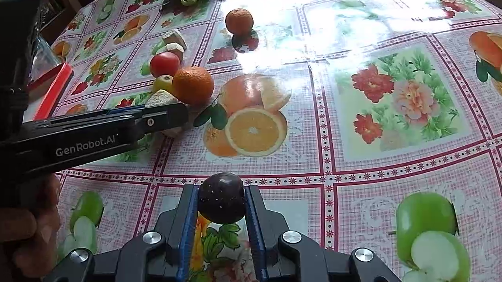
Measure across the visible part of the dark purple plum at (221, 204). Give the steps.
Real span ≈ 2.6 cm
Opposite edges: (217, 173), (224, 224)
Span in pixels = √((224 - 217)² + (224 - 173)²) = 51 px
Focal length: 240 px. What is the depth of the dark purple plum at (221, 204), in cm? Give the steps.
Depth = focal length × real span / span in pixels = 240 × 2.6 / 51 = 12.2 cm
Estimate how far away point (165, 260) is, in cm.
7.3
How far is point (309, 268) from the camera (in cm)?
6.2
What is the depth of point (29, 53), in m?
0.102
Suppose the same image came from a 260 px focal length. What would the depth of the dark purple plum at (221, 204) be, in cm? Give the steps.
Depth = focal length × real span / span in pixels = 260 × 2.6 / 51 = 13.3 cm
